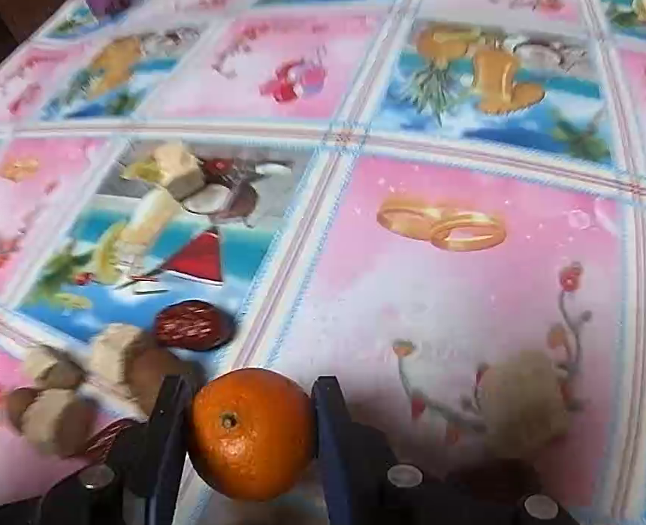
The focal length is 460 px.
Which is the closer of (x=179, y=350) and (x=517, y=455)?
(x=517, y=455)

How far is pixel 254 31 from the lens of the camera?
1.027 ft

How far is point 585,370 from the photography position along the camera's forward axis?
139 millimetres

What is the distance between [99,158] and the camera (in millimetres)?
258

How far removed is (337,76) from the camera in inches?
10.03

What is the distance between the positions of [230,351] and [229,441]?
70mm

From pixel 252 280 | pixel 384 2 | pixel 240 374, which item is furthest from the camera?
pixel 384 2

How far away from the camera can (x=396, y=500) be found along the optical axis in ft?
0.247

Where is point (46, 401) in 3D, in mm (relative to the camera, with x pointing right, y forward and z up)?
(-101, 144, -53)

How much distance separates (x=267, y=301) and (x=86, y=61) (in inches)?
13.31

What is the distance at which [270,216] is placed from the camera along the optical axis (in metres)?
0.203

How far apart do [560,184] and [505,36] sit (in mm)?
131

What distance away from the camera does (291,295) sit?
178mm

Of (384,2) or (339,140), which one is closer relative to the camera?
(339,140)

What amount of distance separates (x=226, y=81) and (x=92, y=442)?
226 millimetres

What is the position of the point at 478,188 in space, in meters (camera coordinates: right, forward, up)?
(0.068, 0.191, 0.032)

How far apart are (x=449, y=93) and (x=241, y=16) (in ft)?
0.657

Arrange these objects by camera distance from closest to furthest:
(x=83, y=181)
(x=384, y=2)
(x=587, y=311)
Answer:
1. (x=587, y=311)
2. (x=83, y=181)
3. (x=384, y=2)

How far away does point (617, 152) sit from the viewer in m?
0.189

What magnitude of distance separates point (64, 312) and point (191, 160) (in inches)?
3.74

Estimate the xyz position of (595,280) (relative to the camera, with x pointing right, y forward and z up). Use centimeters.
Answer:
(10.6, 15.7, -0.6)

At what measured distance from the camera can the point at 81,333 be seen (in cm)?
18.5

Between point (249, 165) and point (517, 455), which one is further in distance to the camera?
point (249, 165)
